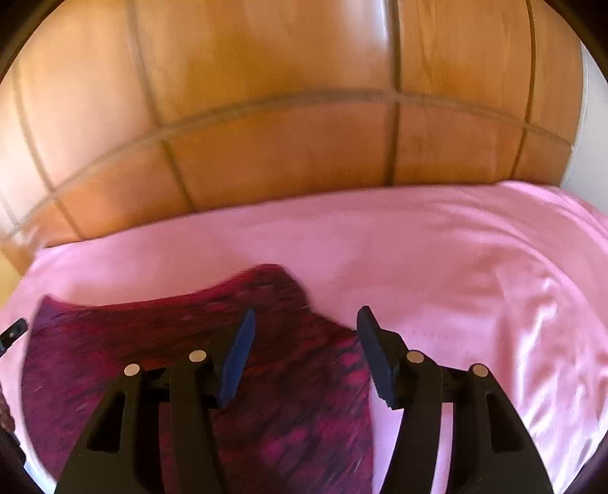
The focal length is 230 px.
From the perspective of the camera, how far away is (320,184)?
0.46m

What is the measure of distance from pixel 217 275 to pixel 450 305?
294mm

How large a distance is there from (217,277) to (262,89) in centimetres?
30.1

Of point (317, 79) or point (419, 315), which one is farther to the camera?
point (317, 79)

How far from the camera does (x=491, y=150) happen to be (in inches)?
16.08

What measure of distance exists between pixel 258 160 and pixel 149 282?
0.29 m

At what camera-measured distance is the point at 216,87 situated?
284mm

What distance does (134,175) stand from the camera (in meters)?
0.36

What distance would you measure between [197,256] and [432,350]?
1.122 ft

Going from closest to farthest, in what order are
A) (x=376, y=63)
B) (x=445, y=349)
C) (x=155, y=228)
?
(x=445, y=349) < (x=376, y=63) < (x=155, y=228)

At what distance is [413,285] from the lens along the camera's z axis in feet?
0.75

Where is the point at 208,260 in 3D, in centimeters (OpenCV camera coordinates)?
(-14.4, 0.8, 34.0)

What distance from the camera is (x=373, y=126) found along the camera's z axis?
1.262 feet

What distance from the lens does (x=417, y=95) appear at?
1.100 ft

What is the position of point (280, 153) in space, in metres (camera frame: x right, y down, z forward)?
(-0.040, -0.190, 0.409)

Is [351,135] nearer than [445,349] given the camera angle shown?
No

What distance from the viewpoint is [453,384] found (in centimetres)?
6.3
